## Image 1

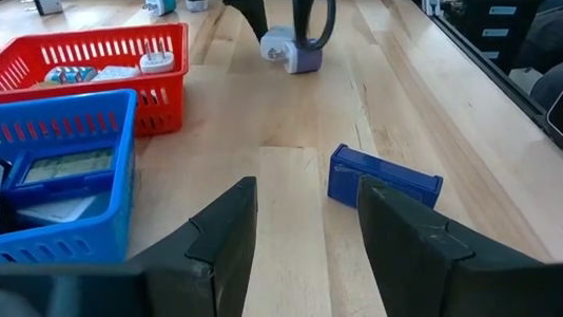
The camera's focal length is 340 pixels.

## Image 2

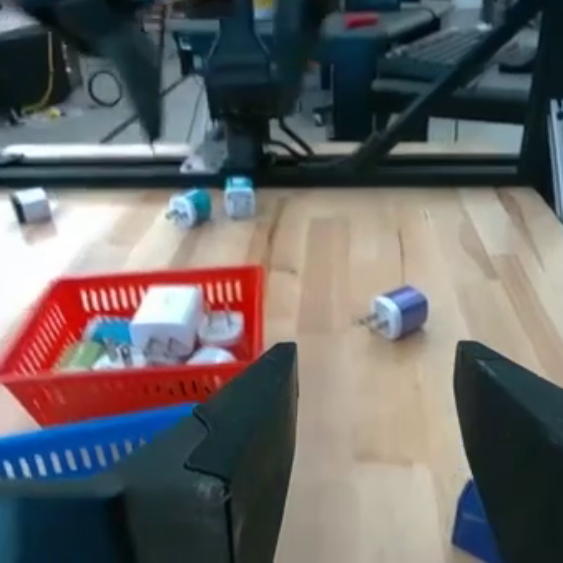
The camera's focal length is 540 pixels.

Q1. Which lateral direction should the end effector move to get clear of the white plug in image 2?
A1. Right.

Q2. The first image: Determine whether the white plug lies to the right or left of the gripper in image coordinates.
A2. Left.

